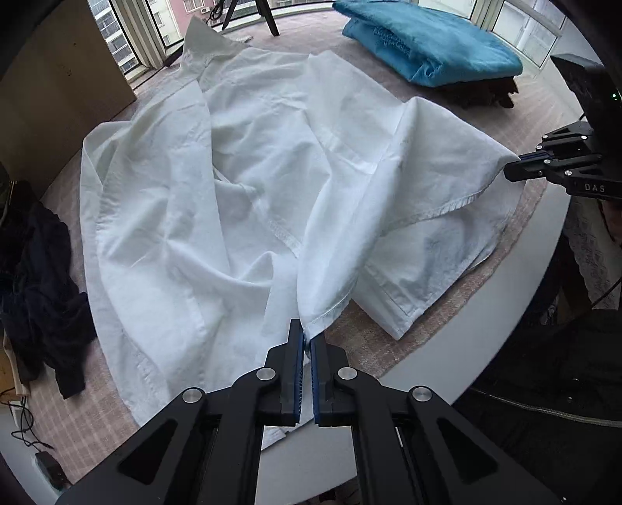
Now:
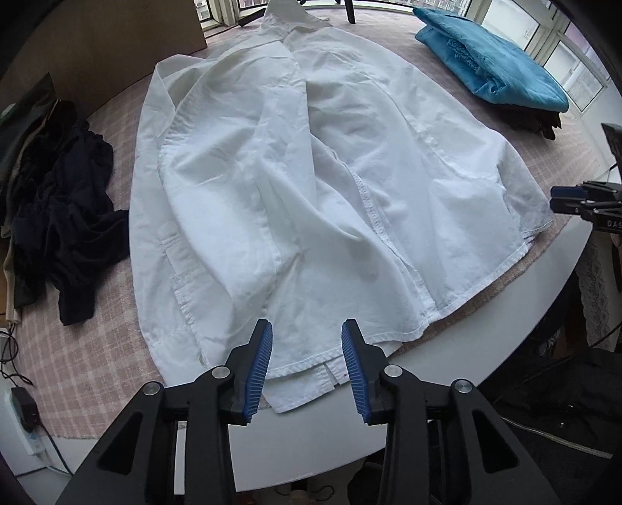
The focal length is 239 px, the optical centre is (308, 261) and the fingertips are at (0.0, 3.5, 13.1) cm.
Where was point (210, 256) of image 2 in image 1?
[141, 343]
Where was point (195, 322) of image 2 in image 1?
[157, 391]
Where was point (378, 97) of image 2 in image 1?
[291, 123]
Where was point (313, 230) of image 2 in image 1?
[231, 292]
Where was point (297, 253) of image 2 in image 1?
[223, 316]
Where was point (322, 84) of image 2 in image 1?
[233, 125]
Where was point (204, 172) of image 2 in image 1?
[132, 254]
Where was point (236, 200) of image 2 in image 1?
[163, 276]
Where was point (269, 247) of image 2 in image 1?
[194, 319]
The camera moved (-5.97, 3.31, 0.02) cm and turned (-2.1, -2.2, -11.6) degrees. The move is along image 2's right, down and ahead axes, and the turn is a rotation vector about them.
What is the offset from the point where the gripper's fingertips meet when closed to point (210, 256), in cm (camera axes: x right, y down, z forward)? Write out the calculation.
Same point in image 1: (141, 343)
Lens distortion: too large to triangulate
Depth by eye ≈ 15.9 cm
Right of the camera ≈ -6.9 cm
Down from the camera ≈ -0.4 cm
Offset = (right, down, depth) - fingertips = (-6.9, -0.4, 15.9) - (0.0, 3.5, 13.1) = (-6.9, -3.9, 2.8) cm
Between the fingers? no
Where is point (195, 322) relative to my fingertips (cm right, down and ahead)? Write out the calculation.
Same point in image 1: (157, 391)
Lens distortion: too large to triangulate
Depth by eye ≈ 17.6 cm
Right of the camera ≈ -9.2 cm
Down from the camera ≈ 5.0 cm
Offset = (right, down, depth) - fingertips = (-9.2, 5.0, 17.6) - (0.0, 3.5, 13.1) = (-9.2, 1.5, 4.5) cm
Between the fingers? no
